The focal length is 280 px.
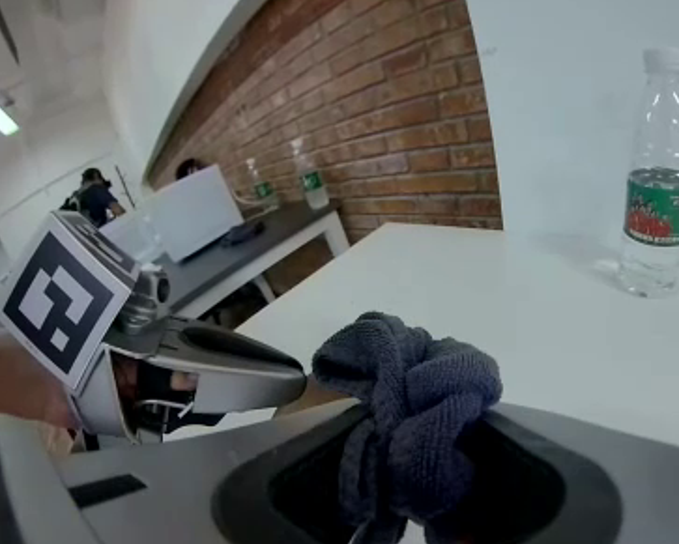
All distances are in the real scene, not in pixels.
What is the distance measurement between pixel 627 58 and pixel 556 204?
199mm

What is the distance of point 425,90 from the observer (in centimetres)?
51.7

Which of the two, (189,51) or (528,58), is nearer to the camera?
(528,58)

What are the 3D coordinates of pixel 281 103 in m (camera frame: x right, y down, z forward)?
(-0.221, -0.562, 0.898)

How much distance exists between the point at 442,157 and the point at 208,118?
135.8 centimetres

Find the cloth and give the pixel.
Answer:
(408,402)

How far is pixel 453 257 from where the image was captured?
0.37 metres

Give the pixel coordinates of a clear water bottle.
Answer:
(659, 180)

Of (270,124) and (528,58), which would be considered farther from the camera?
(270,124)

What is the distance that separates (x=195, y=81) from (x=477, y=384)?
1.58m

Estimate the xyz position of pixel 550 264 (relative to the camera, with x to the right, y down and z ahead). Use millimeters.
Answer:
(246, -7, 271)

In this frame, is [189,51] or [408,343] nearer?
[408,343]

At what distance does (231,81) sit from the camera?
41.71 inches

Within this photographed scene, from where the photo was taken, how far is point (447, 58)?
17.44 inches

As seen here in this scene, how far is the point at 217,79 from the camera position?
44.39 inches

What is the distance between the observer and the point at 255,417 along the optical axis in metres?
0.27

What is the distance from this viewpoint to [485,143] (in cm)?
48.5

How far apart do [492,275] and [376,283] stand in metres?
0.16

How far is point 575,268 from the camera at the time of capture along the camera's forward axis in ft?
0.81
